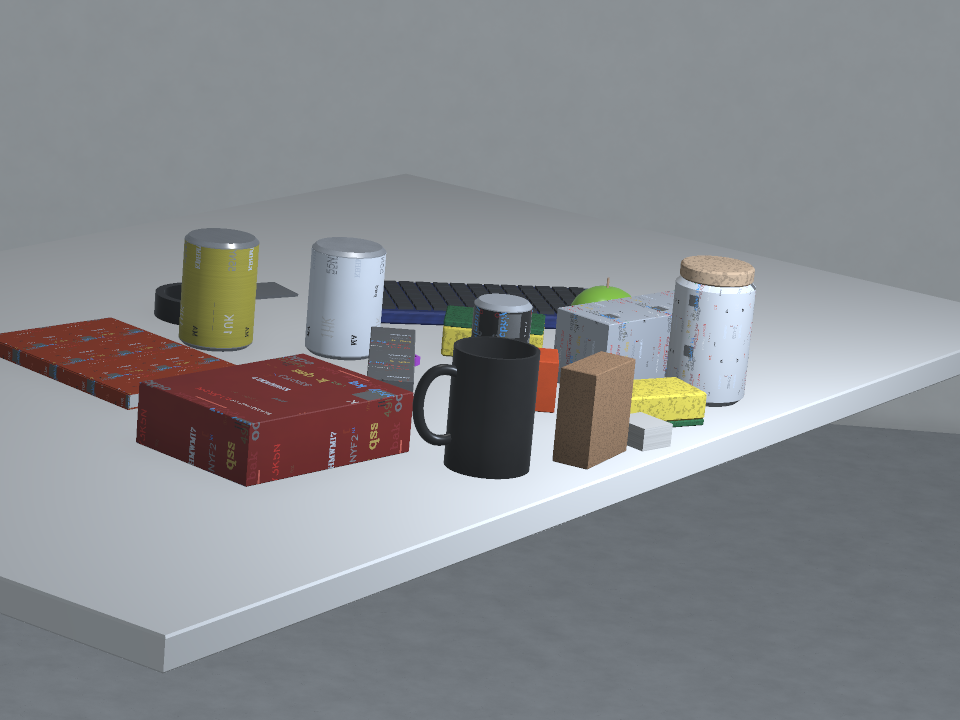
Relative to the camera, the block seen at x=648, y=432 sits at a depth of 9.0 ft.
Relative to the camera, the box seen at x=273, y=418 sits at a depth of 8.3 ft.
Relative to the camera, the mug seen at x=485, y=407 sits at a depth of 8.5 ft.
Relative to the camera, the tile seen at x=273, y=291 sits at a depth of 10.4 ft.
